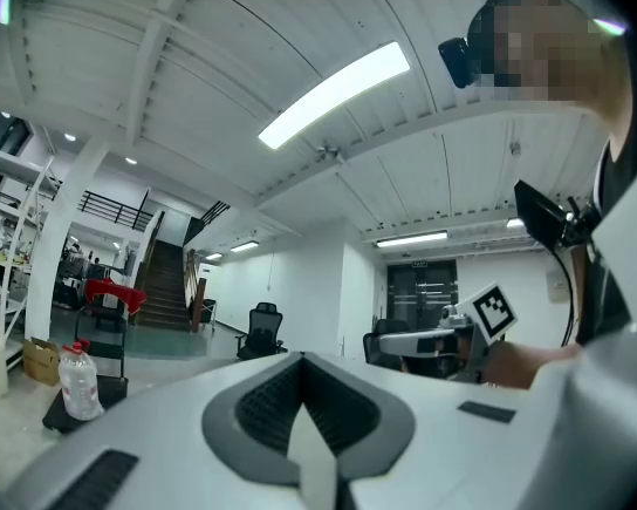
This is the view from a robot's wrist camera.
closer to camera (the spot at (246, 244) vs the spot at (347, 321)) = the spot at (347, 321)
the spot at (334, 197) → the spot at (203, 310) length = 3.86 m
closer one (the spot at (437, 263), the spot at (334, 197)) = the spot at (334, 197)
distance from camera to the spot at (234, 141) = 1.72 m
the spot at (210, 303) depth (from camera) = 3.91 m
camera range to the spot at (203, 310) = 3.63 m
dist the spot at (210, 303) to the spot at (347, 321) = 3.41 m
